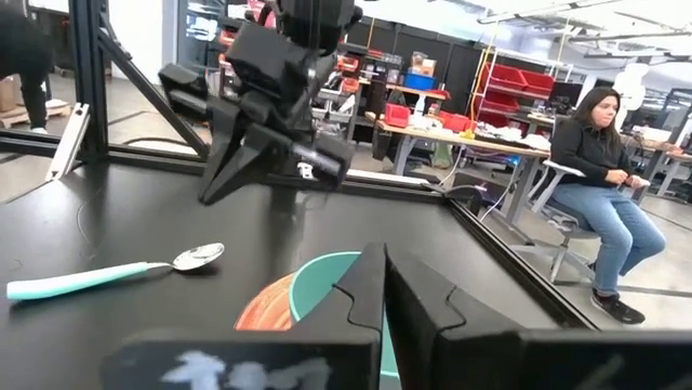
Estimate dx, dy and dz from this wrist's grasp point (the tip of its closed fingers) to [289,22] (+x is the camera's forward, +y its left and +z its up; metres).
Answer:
(0.190, 0.061, 0.168)

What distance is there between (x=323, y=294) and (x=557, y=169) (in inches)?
91.84

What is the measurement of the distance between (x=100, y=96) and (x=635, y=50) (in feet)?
19.096

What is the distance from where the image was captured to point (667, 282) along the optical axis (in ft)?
9.005

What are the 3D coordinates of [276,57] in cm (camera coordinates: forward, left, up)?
(26.1, 5.3, 10.4)

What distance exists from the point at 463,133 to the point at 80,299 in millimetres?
2517

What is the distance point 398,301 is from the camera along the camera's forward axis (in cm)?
8.3

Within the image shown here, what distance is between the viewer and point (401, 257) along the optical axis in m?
0.092

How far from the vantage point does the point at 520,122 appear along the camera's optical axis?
12.254ft

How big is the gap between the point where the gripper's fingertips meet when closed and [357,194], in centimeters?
62.7

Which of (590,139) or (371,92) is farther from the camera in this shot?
(371,92)

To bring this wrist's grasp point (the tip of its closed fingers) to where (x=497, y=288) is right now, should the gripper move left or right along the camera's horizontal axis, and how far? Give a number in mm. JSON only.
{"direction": "right", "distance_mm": 201}

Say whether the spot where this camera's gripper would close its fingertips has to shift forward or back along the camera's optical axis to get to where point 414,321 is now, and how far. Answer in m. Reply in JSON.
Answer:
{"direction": "back", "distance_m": 0.038}

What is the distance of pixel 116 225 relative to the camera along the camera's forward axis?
1.483ft

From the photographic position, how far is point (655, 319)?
2213 mm

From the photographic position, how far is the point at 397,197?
0.761m

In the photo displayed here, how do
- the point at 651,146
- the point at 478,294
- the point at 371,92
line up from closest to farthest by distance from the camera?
the point at 478,294 < the point at 371,92 < the point at 651,146

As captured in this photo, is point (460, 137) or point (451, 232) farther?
point (460, 137)

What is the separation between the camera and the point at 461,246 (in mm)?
601

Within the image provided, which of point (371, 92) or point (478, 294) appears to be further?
point (371, 92)

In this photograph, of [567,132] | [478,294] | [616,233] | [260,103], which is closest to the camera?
[260,103]

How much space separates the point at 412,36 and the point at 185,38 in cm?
274.2

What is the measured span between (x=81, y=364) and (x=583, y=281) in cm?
285.7

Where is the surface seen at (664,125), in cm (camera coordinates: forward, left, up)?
(399.3, -364.9, 82.4)

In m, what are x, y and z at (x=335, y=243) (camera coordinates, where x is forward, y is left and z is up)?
(0.525, 0.018, -0.069)

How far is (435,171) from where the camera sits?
350.6 cm

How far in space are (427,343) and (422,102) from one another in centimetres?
253.7
